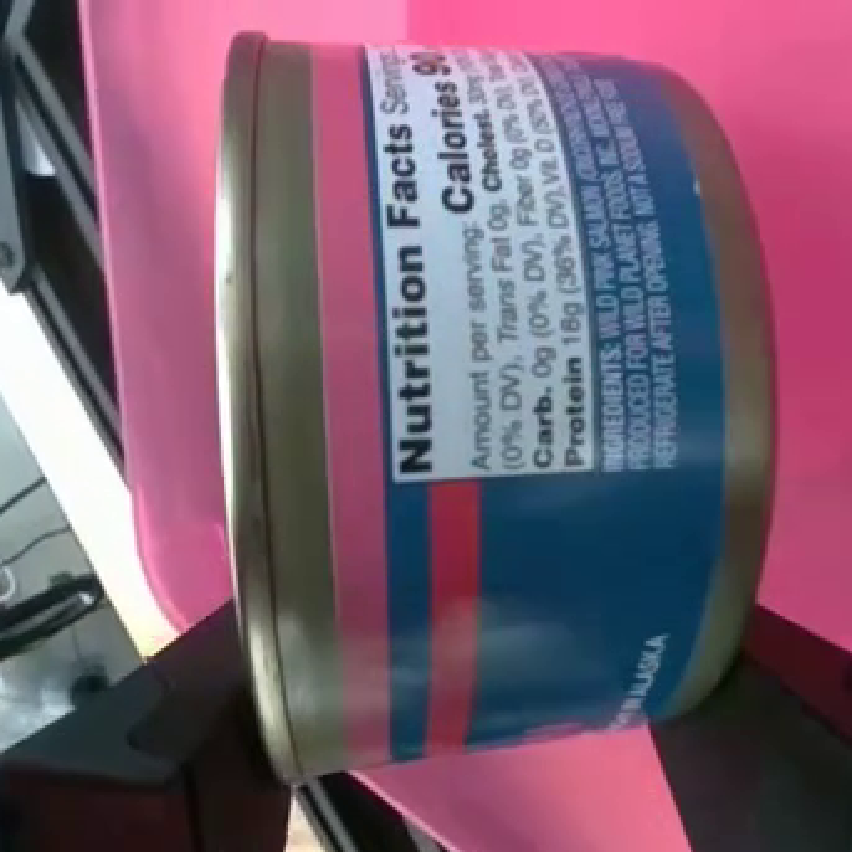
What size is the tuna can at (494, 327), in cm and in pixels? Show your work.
True span ≈ 6.7 cm
Edge pixels: (484, 51), (510, 744)
Span in the image = sqrt((510 - 484)^2 + (744 - 51)^2) = 693 px
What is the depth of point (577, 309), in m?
0.066
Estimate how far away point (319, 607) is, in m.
0.065
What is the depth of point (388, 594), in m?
0.066
